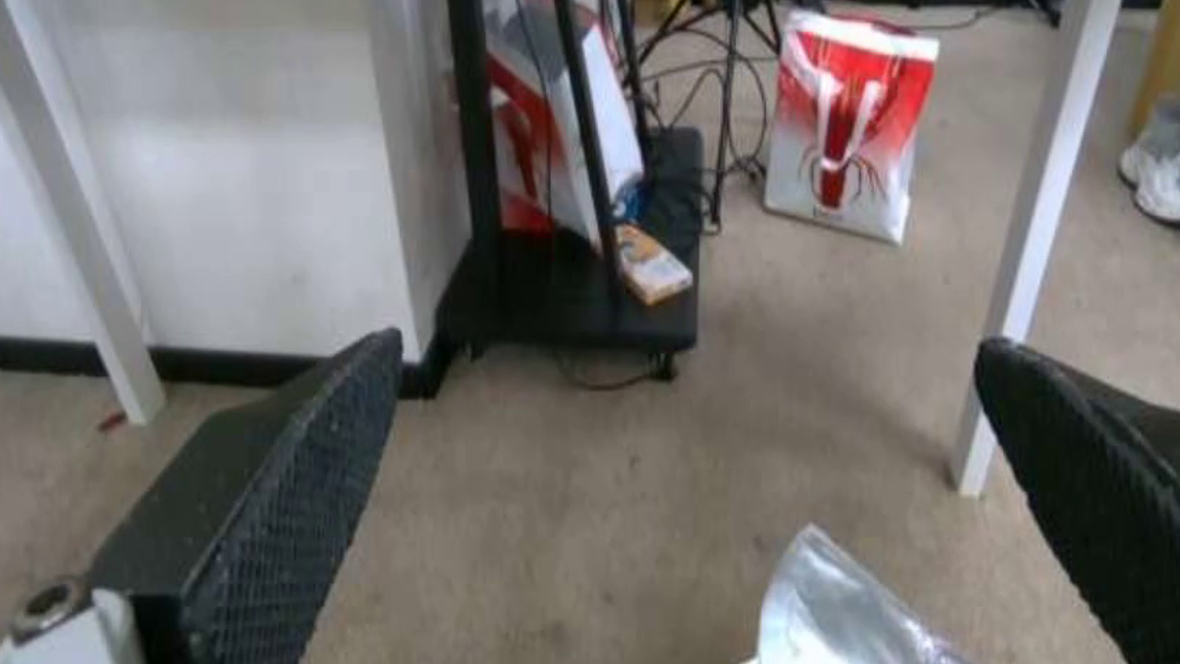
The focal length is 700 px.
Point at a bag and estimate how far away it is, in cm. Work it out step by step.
Pixel: (851, 76)
Endpoints: (777, 112), (915, 137)
Size in pixels = sqrt((915 - 777)^2 + (137 - 112)^2) = 140 px
Real size: about 25.9 cm
Distance = focal length * real size / size in pixels = 700 * 25.9 / 140 = 129.5 cm
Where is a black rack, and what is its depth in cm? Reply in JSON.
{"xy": [525, 288], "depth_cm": 115.0}
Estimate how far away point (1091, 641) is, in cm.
77.1
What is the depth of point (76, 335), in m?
1.11
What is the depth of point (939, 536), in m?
0.89
